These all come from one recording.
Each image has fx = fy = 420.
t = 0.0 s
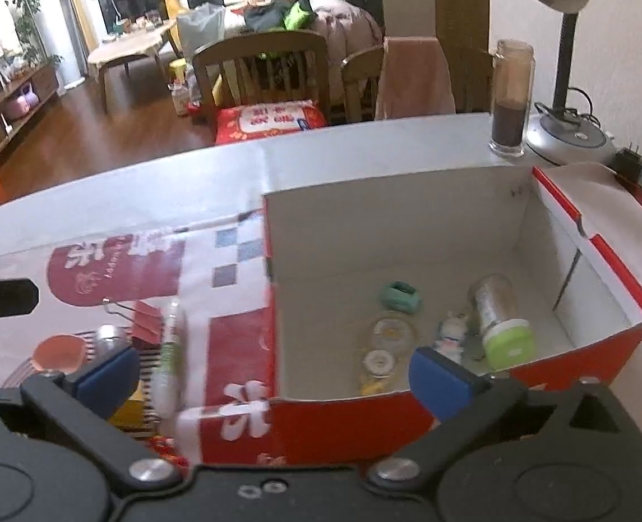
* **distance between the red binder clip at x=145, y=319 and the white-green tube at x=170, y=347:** 5.3 cm
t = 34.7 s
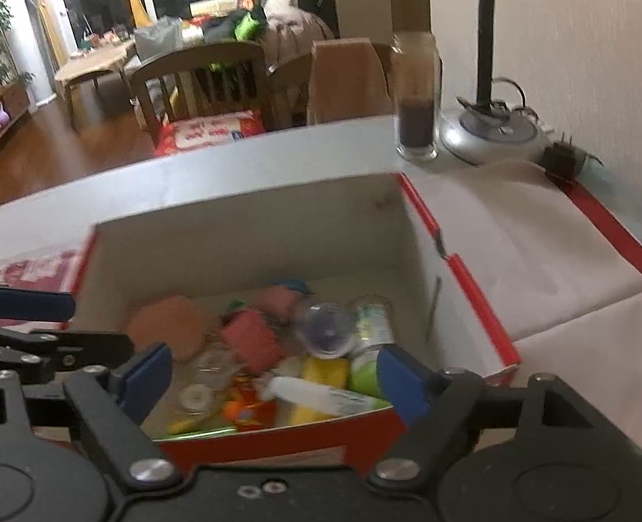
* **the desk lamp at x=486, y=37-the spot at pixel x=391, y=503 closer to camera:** The spot at pixel x=391, y=503
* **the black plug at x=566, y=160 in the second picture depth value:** 47.8 cm
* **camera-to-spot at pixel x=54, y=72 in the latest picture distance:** 367.9 cm
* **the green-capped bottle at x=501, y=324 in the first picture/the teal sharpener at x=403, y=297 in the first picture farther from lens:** The teal sharpener
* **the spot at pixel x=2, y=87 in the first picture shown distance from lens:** 272.7 cm
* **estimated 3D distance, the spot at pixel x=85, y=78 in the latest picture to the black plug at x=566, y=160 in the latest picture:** 347.0 cm
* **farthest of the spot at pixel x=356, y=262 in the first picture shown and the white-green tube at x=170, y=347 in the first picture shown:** The spot at pixel x=356, y=262 in the first picture shown
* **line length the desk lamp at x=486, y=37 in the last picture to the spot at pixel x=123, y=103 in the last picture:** 343.5 cm
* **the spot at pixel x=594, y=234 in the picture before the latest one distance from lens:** 30.6 cm
